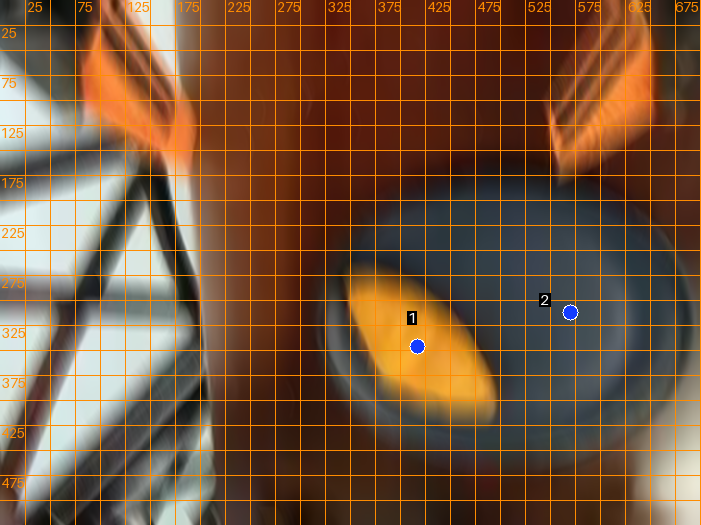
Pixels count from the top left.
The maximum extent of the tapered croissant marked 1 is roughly 5.2 inches.
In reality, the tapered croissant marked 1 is 2.6 inches wide.
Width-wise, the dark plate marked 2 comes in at 10.0 inches.
